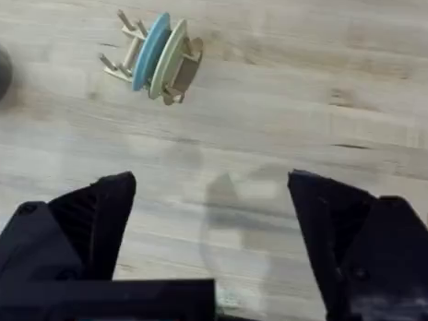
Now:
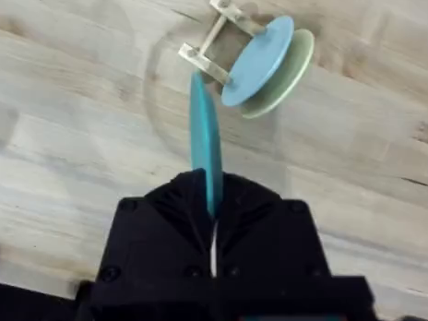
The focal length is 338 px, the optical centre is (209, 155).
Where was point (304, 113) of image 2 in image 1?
[222, 101]
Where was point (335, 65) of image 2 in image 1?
[237, 57]
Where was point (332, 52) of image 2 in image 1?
[231, 47]
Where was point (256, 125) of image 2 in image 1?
[182, 119]
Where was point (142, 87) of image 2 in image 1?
[82, 104]
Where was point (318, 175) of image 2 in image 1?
[251, 155]
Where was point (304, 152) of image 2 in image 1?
[231, 136]
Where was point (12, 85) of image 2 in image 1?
out of view
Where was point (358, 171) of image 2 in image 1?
[288, 145]
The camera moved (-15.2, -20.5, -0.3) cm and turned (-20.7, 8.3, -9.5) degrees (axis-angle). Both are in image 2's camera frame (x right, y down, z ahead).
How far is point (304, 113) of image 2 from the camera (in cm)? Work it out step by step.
In image 1: (222, 101)
Lens distortion: small
Without the rotation = (222, 101) rotated by (20.7, -8.3, 9.5) degrees = (192, -39)
Disparity in y = -39 - 113 = -152 px
Pixels from centre = -39 - 155 = -194 px
Depth = (focal length * move down - pixels from centre * move ahead) / disparity = (338 * (-20.5) - (-194) * (-0.3)) / (-152) = (-6929 - 58.2) / (-152) = -6987.2 / (-152) = 46.0 cm
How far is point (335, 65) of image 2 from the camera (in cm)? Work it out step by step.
In image 1: (237, 57)
Lens distortion: small
Without the rotation = (237, 57) rotated by (20.7, -8.3, 9.5) degrees = (219, -94)
Disparity in y = -94 - 65 = -159 px
Pixels from centre = -94 - 155 = -249 px
Depth = (focal length * move down - pixels from centre * move ahead) / disparity = (338 * (-20.5) - (-249) * (-0.3)) / (-159) = (-6929 - 74.7) / (-159) = -7003.7 / (-159) = 44.0 cm
